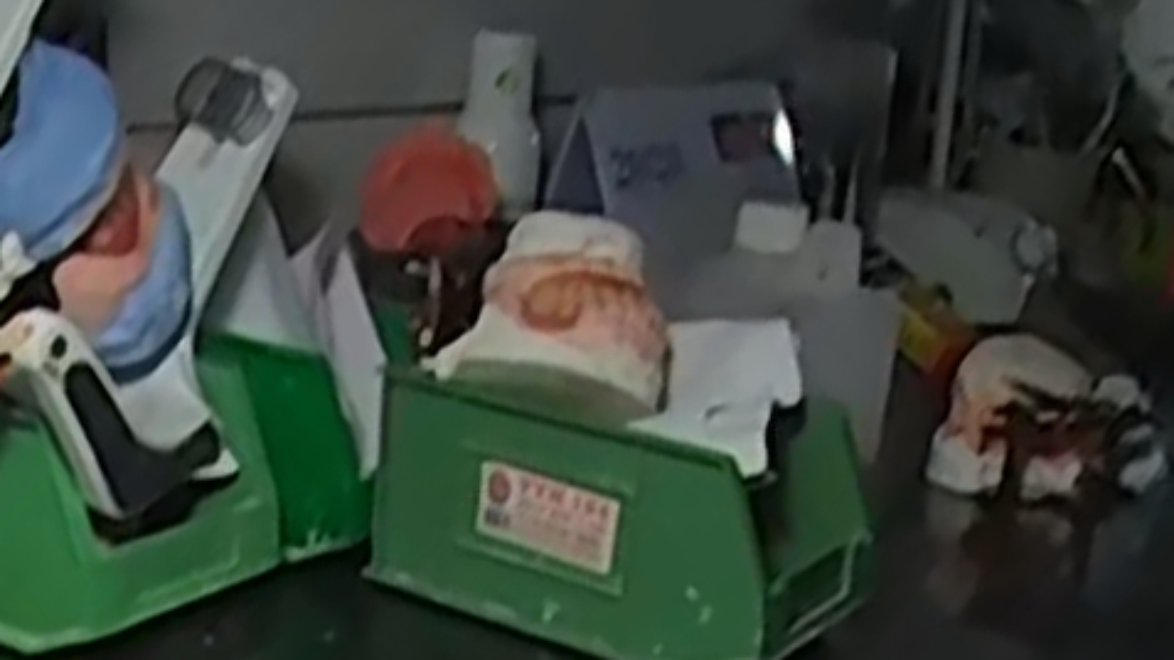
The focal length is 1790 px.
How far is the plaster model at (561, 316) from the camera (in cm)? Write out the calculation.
Endpoints: (422, 363), (669, 363)
Actual span ≈ 9.0 cm
Span in the image = 669 - 422 = 247 px
Depth = focal length · actual span / span in the image = 1790 · 9.0 / 247 = 65.2 cm
